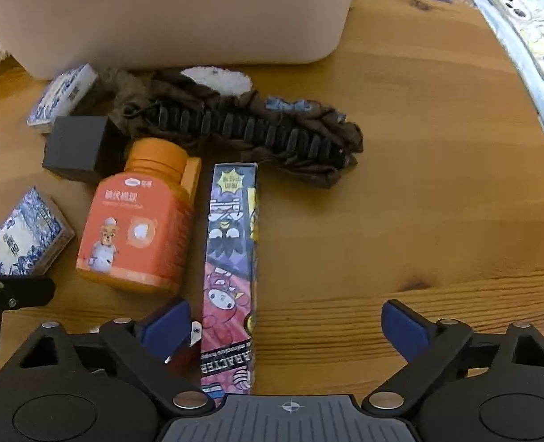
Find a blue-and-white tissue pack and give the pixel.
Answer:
(28, 239)

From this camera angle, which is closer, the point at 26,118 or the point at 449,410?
the point at 449,410

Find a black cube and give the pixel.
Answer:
[74, 146]

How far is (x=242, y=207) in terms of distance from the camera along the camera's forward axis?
0.15 meters

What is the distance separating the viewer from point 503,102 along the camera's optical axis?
0.602ft

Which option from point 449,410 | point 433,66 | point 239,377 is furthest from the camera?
point 433,66

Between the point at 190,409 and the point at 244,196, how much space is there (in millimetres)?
116

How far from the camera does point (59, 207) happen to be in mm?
173

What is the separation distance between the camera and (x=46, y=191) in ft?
0.58

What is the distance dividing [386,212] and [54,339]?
160 mm

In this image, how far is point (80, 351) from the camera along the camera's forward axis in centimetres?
6.8

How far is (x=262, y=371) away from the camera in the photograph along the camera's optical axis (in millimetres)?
147

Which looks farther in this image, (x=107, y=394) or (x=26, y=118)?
(x=26, y=118)

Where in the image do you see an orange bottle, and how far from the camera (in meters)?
[142,221], 0.141 meters

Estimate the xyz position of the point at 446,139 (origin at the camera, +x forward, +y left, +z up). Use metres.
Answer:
(0.175, -0.111, 0.051)

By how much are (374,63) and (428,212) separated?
0.358 ft

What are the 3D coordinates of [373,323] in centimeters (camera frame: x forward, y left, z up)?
(15.0, -5.1, -5.3)

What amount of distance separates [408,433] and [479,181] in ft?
0.58

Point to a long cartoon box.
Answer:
(230,269)

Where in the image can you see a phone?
(532,34)

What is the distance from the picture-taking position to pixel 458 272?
15.3 centimetres

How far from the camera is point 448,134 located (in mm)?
176
